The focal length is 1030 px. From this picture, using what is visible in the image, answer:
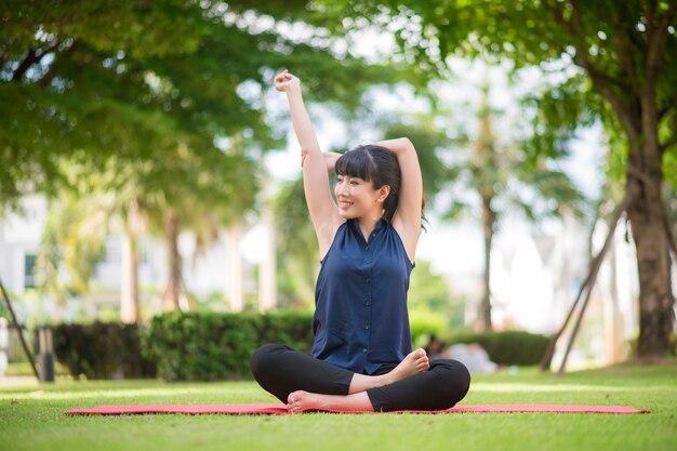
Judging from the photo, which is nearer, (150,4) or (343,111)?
(150,4)

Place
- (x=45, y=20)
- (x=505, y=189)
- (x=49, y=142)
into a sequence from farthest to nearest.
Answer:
(x=505, y=189) → (x=49, y=142) → (x=45, y=20)

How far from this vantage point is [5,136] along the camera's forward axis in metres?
15.1

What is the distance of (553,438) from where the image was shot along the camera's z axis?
169 inches

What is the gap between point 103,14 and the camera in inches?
432

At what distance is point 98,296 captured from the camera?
56.3 m

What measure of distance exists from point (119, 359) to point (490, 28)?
25.2ft

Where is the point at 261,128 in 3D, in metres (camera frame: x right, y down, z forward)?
(-1.30, -1.64, 17.33)

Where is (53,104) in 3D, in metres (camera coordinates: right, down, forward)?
(-4.21, -1.79, 15.23)

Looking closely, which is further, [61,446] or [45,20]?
[45,20]

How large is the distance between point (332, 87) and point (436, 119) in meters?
12.3

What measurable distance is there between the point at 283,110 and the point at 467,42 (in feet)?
29.2

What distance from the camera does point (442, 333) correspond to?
2686cm

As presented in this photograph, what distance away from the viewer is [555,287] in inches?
2795

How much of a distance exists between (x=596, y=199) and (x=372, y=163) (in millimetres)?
24681

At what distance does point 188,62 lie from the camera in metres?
16.0

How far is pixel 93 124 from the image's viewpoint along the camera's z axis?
17031 millimetres

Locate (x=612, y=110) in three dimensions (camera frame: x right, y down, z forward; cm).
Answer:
(413, -173, 1553)

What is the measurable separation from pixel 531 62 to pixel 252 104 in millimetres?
5437

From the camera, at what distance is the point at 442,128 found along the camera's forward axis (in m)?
28.9

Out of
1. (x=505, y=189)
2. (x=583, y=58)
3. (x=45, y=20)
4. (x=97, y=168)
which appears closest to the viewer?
(x=45, y=20)

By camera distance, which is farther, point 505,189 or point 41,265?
point 41,265

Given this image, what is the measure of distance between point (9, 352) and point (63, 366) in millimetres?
9093
